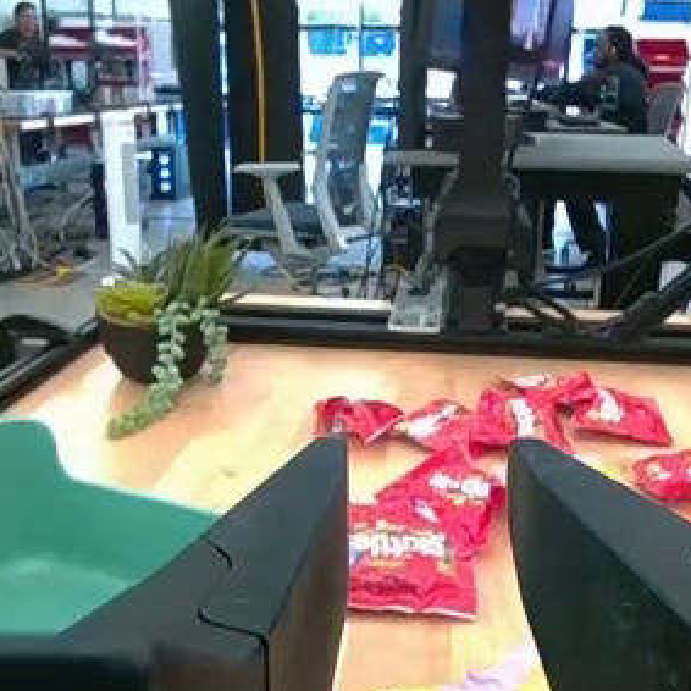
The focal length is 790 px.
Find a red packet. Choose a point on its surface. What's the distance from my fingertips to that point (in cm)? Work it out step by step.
Where the fingertips would meet: pixel (446, 469), depth ≈ 11.0 cm
Red packet: pixel (623, 416), depth ≈ 58.9 cm
Forward = object depth - fingertip depth = 58.9 - 11.0 = 47.9 cm
Right of the fingertips ≈ 17.6 cm
Down from the fingertips ≈ 4.5 cm
Total distance = √(forward² + right² + down²) = √(47.9² + 17.6² + 4.5²) = 51.2 cm
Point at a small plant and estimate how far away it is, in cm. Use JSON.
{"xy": [167, 294], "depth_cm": 65.9}
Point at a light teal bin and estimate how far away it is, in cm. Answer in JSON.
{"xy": [32, 543], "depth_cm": 40.6}
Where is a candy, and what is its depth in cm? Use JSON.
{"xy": [411, 575], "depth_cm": 39.0}
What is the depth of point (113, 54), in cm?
472.3
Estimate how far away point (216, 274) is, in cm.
67.3
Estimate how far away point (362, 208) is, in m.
3.226
